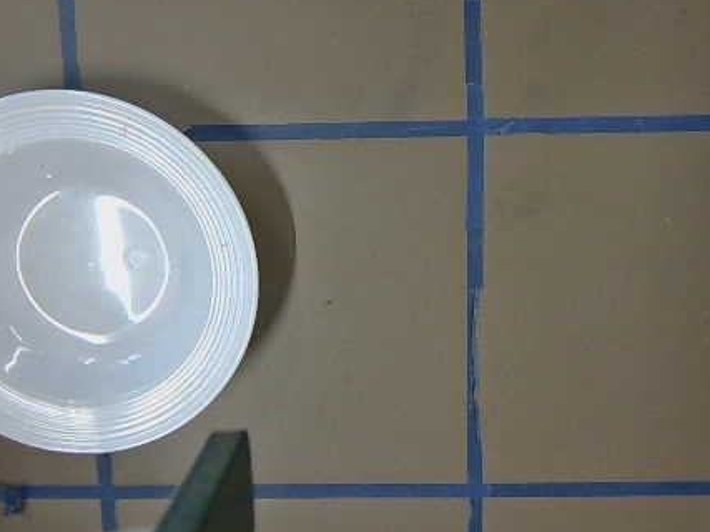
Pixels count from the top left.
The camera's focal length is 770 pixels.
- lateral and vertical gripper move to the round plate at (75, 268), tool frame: left 0.232 m / down 0.044 m
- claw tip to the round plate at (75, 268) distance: 0.400 m
